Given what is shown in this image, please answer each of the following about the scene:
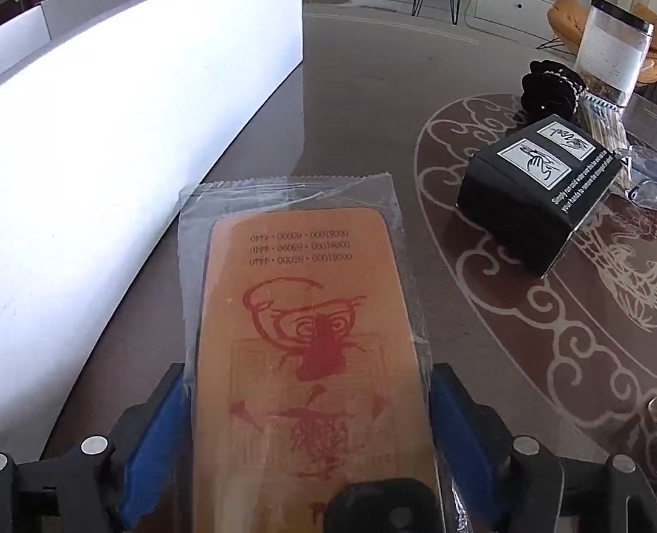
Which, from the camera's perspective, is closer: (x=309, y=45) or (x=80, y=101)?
(x=80, y=101)

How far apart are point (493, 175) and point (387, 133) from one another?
0.088m

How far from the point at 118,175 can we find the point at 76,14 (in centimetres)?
32.6

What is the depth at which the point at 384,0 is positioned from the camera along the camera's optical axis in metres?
2.185

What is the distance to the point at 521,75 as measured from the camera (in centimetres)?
31.8

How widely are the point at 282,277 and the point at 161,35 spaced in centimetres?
11.0

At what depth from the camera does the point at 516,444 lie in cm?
7.1

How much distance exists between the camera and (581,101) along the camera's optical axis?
0.800ft

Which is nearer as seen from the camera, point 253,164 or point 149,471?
point 149,471

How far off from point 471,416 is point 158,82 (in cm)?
15.9

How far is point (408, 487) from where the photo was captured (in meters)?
0.076

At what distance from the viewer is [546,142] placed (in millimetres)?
167

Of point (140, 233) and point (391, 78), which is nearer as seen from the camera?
point (140, 233)

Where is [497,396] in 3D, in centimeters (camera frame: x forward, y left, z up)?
(12.2, -6.3, -4.7)

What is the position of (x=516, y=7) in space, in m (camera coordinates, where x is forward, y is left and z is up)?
(1.902, -1.345, 1.802)

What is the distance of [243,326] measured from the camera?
0.378 ft

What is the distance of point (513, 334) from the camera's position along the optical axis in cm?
13.7
